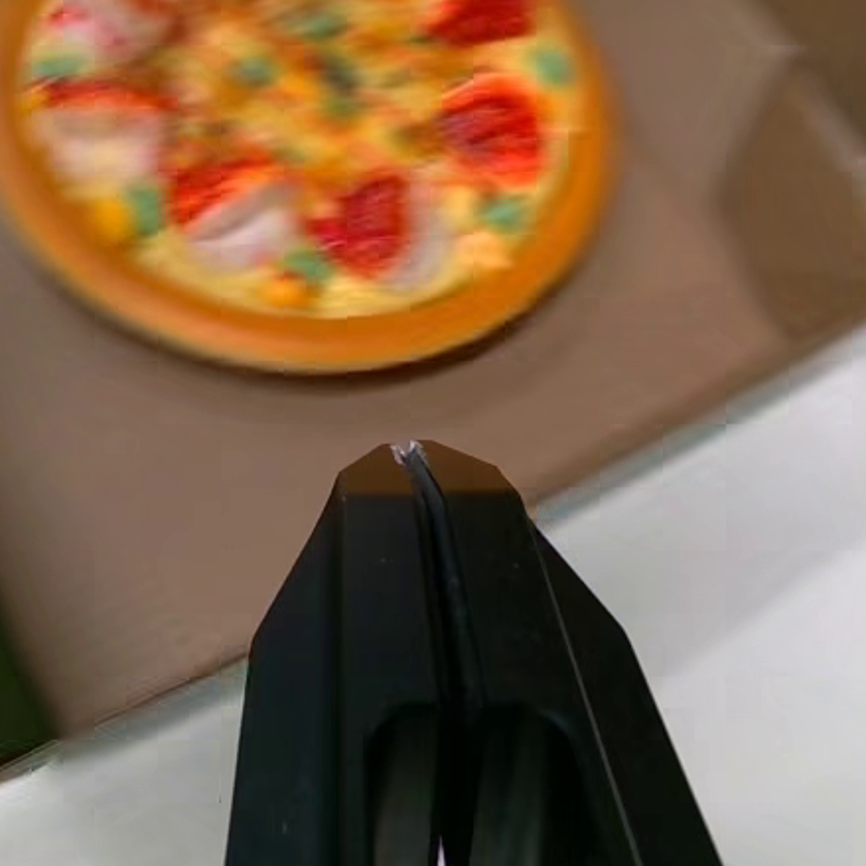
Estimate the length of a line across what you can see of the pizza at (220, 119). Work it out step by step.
True size: about 14.4 cm
Edge pixels: (18, 119), (584, 119)
Size in the image = 584 - 18 = 566 px
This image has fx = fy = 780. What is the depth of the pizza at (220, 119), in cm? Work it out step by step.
Distance from the camera = focal length * true size / size in the image = 780 * 14.4 / 566 = 19.8 cm
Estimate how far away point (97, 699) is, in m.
0.162
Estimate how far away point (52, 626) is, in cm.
16.6
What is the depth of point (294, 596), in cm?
7.0
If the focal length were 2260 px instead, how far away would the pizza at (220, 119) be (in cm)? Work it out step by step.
Distance from the camera = focal length * true size / size in the image = 2260 * 14.4 / 566 = 57.5 cm
